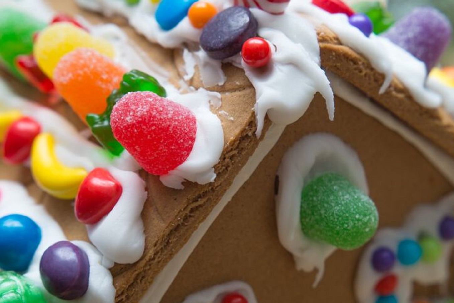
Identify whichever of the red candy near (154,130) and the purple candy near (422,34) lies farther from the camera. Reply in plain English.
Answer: It would be the purple candy.
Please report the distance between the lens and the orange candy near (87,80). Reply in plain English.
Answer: Its depth is about 0.235 m.
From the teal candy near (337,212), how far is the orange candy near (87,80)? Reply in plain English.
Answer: Just about 0.071 m.
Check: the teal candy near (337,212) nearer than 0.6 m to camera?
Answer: Yes
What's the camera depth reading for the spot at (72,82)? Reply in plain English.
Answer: It's about 0.237 m away.
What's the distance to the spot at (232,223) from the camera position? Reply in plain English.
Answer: Its depth is about 0.235 m.
